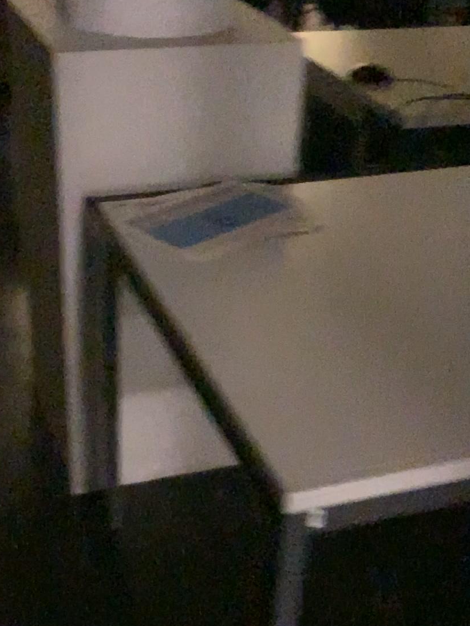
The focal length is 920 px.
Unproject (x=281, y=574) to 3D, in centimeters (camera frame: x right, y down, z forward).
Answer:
(5, 30, 105)

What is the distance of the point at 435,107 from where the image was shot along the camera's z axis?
2204 mm

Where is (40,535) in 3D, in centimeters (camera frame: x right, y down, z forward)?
(-41, 47, 189)

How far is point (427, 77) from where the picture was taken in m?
2.39

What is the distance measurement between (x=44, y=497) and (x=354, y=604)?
70 cm

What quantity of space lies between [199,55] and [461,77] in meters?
0.96

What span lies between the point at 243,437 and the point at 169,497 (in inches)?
41.3

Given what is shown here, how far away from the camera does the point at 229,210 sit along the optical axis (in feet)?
5.20

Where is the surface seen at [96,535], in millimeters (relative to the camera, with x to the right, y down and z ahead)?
(-292, 472, 1910)

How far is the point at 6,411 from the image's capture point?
2.25 metres

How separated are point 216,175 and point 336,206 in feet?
0.86

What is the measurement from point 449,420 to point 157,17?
0.96 m

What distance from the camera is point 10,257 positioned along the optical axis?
9.82 ft

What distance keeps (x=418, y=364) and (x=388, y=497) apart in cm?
23

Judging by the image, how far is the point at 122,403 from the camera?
195 cm

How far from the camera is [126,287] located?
1.38 m

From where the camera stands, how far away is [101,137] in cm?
165

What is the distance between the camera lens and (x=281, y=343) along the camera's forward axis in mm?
1202
